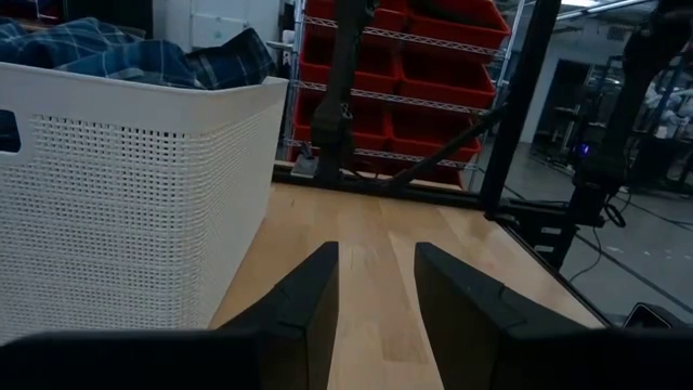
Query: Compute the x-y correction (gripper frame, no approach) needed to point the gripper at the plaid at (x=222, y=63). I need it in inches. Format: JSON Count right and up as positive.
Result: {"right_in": -5.2, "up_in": 2.5}
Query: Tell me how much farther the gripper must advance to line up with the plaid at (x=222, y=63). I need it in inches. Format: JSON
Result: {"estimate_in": 10.4}
